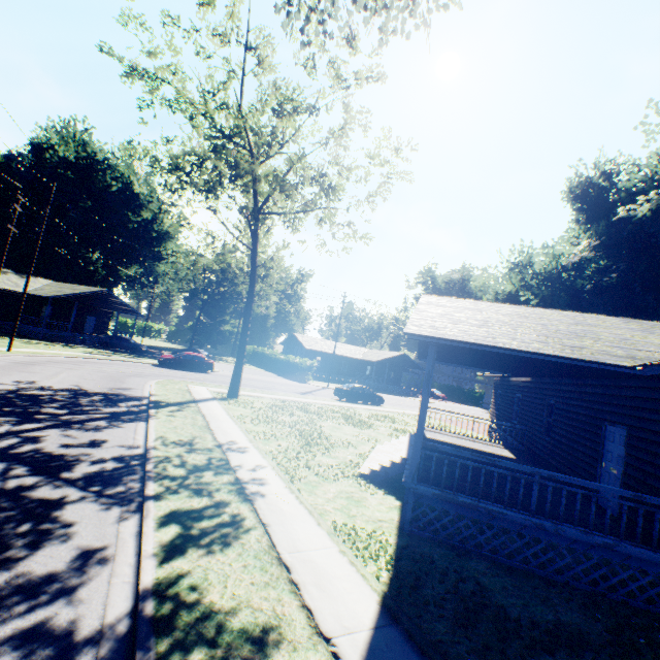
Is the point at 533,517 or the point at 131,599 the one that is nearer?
the point at 131,599

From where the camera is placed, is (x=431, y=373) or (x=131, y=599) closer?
(x=131, y=599)

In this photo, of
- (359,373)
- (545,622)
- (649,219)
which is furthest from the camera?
(359,373)

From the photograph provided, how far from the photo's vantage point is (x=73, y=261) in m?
48.2

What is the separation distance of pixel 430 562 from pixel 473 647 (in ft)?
6.06

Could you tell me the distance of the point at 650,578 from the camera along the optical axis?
6.30 m

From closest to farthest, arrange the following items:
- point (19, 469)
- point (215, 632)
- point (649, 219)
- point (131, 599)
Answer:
1. point (215, 632)
2. point (131, 599)
3. point (19, 469)
4. point (649, 219)

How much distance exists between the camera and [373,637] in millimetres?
4309

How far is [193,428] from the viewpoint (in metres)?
12.2

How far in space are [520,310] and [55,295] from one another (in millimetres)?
41690

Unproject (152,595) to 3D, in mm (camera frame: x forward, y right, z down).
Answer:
(4309, -2323, 3467)

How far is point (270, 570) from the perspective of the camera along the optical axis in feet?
17.1

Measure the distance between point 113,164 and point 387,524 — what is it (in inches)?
2615

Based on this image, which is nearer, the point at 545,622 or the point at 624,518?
the point at 545,622

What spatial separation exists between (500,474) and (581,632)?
5271 mm

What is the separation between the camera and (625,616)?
19.3 feet

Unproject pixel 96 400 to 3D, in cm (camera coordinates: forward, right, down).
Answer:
(1395, -988, 299)

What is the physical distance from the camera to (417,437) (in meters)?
7.73

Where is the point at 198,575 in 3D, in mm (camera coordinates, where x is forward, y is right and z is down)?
(4812, -1917, 3587)

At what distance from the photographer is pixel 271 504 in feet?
24.4

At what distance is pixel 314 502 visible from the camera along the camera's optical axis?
8.16 m

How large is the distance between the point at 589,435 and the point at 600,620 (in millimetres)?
5722

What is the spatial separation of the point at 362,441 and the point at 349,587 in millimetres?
10504
